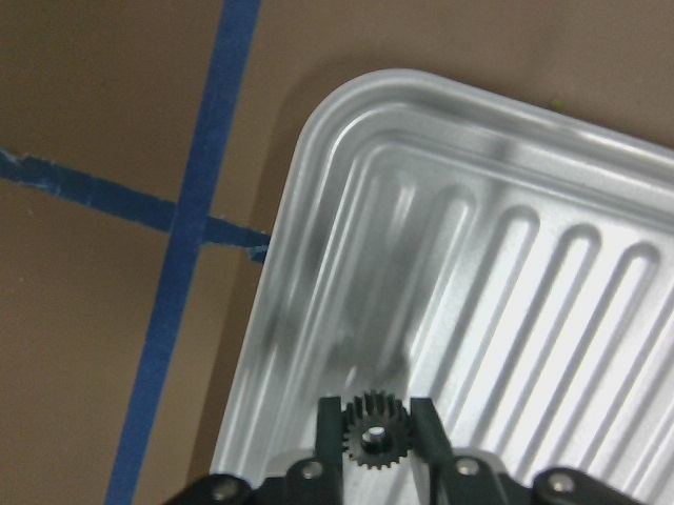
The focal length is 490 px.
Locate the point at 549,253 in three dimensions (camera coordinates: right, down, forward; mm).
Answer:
(65, 0, 151)

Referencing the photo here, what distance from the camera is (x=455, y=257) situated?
0.152m

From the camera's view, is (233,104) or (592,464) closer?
(233,104)

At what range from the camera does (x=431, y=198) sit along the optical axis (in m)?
0.147

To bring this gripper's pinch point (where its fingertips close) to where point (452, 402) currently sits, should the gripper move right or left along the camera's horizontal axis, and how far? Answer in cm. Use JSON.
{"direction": "right", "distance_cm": 2.6}

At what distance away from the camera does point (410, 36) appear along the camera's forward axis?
0.447 ft

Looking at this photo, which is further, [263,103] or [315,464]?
[263,103]

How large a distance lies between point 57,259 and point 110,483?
0.280 feet

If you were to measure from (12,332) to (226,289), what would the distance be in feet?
0.244

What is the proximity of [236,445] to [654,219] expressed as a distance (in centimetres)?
15.3

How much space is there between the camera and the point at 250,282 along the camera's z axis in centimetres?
15.6

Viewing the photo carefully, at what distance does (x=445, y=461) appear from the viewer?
4.41 inches

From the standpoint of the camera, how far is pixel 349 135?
5.56 inches

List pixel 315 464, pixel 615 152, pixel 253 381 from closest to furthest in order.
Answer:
pixel 315 464 → pixel 615 152 → pixel 253 381

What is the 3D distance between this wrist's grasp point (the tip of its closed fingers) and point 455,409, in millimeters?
29

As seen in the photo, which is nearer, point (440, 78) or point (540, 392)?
point (440, 78)

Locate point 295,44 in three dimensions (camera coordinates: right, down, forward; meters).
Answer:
(-0.012, -0.058, 0.137)

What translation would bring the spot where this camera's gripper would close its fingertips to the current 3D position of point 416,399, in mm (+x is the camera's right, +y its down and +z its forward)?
(12, -13, -12)

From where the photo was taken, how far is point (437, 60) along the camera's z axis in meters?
0.138

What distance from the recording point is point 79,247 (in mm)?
154

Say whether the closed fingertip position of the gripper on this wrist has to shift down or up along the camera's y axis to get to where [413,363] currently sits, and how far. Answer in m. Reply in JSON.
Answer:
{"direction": "up", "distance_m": 0.021}

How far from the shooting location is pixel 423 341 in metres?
0.160

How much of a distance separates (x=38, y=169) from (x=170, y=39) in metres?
0.057

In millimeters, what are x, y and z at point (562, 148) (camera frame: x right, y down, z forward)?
(64, -30, 141)

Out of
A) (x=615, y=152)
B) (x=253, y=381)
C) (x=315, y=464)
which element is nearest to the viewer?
(x=315, y=464)

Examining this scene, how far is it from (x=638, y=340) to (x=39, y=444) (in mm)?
209

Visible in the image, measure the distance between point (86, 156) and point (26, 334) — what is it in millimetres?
65
